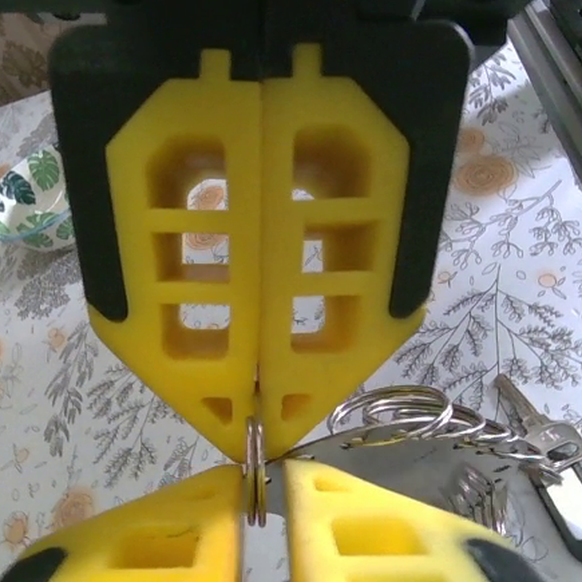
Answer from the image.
gap fingertips the leaf-patterned bowl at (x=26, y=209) = 0.449 m.
